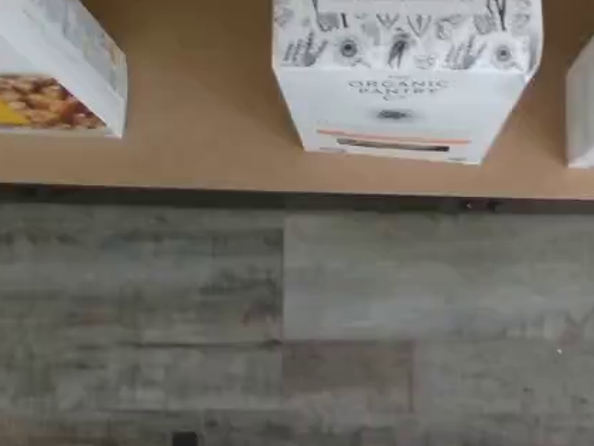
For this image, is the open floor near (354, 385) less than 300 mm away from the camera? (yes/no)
No.
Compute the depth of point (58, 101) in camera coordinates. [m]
Somewhere near 0.505 m.
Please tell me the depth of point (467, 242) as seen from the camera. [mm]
The depth is 631 mm.
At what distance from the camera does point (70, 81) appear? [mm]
About 486 mm from the camera.
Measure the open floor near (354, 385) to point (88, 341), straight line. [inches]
Around 7.9 in.
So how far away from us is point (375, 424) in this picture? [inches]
Point (375, 424) sits about 24.3 in away.
